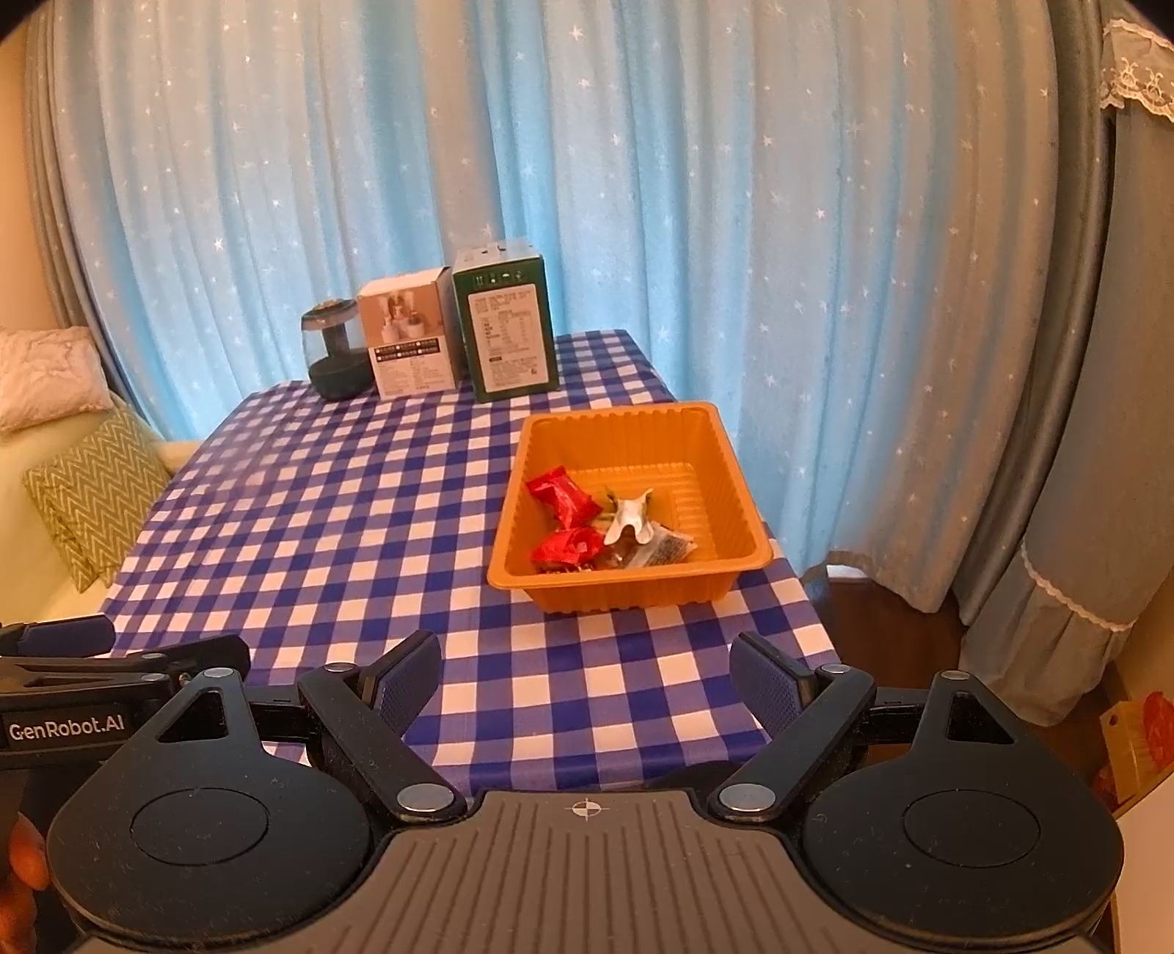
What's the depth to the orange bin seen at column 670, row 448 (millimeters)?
Estimated at 626 mm.

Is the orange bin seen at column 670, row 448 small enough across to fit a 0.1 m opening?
no

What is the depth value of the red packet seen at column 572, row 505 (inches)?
Approximately 20.7 in.

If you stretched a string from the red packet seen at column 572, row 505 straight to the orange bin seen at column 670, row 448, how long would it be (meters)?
0.163 m or so.

